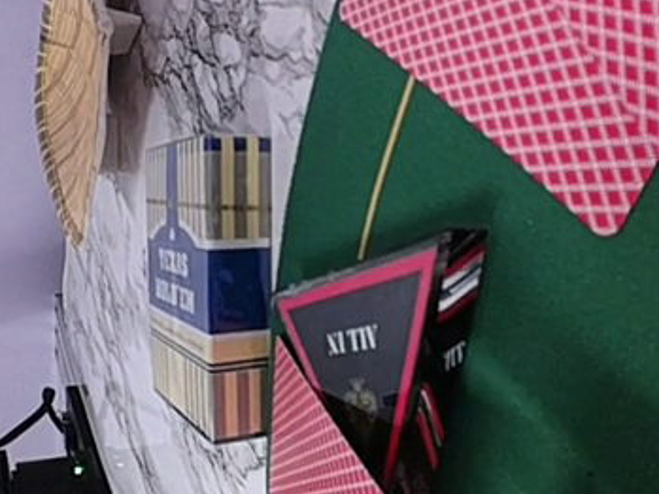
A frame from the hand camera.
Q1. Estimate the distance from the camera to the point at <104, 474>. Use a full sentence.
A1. Looking through the camera, the point at <104, 474> is about 459 mm away.

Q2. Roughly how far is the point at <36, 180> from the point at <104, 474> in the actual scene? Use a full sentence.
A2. Measured in 3D, the distance from the point at <36, 180> to the point at <104, 474> is 277 mm.

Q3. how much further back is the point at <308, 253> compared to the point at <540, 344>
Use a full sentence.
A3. How much farther the point at <308, 253> is than the point at <540, 344> from the camera: 64 mm.

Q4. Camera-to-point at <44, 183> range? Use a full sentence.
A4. The point at <44, 183> lies at roughly 567 mm from the camera.

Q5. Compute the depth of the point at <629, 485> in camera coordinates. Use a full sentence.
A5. The point at <629, 485> appears at a camera distance of 85 mm.

